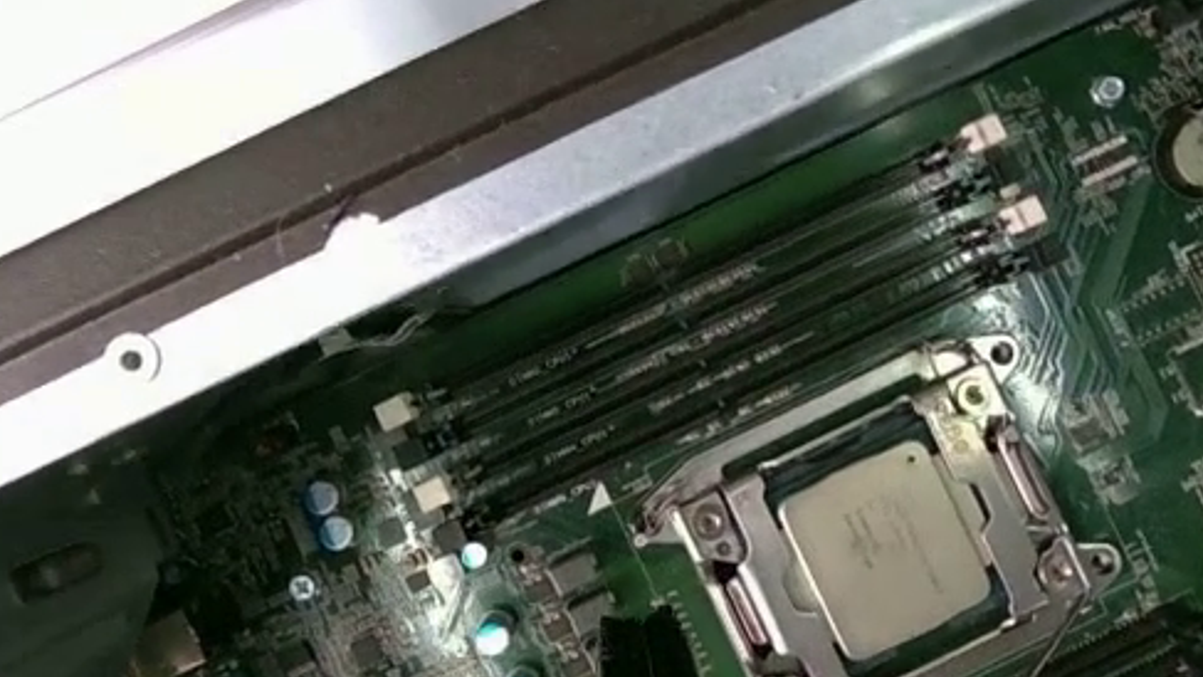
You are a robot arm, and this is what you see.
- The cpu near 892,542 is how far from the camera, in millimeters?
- The camera is 226 millimeters from the cpu near 892,542.
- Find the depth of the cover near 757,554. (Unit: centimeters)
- Approximately 22.7 centimeters.
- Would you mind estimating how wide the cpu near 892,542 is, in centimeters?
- 3.7 centimeters or so.
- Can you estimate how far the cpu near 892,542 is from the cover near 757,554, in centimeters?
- Estimated: 3.2 centimeters.
